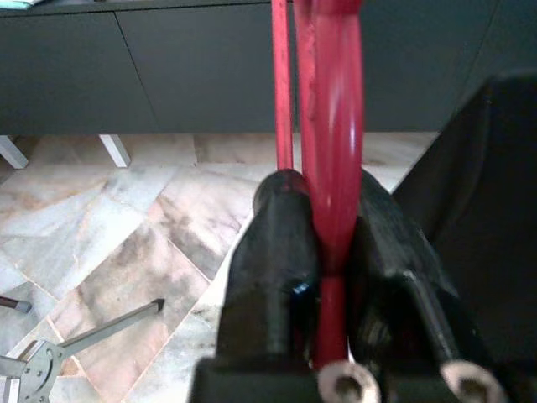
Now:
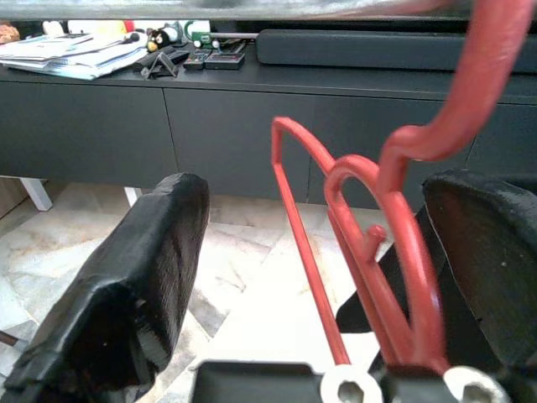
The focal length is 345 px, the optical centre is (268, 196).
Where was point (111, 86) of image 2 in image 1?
[52, 16]
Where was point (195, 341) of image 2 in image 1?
[194, 285]
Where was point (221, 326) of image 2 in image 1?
[219, 268]
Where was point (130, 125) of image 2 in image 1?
[87, 63]
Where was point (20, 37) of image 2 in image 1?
out of view
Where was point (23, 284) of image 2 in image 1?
[13, 246]
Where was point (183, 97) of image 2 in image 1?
[140, 22]
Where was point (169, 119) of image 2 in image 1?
[129, 51]
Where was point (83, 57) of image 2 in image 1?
out of view
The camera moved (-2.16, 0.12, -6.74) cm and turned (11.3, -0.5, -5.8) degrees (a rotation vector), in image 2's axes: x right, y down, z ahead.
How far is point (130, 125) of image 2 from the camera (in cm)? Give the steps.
Same point in image 1: (87, 63)
Lens distortion: small
With the camera's turn undone = (87, 63) rotated by (-11.3, 0.5, 5.8) degrees = (111, 121)
Disparity in x = 111 - 130 = -19 px
Pixels from centre = 111 - 268 = -157 px
Depth = (focal length × move right - pixels from centre × move ahead) / disparity = (345 × (-2.16) - (-157) × (-6.74)) / (-19) = (-745.2 - 1058.18) / (-19) = -1803.38 / (-19) = 94.9 cm
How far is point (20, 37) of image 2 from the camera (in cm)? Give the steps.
Same point in image 1: out of view, so can't triangulate
Depth ≈ 114.5 cm
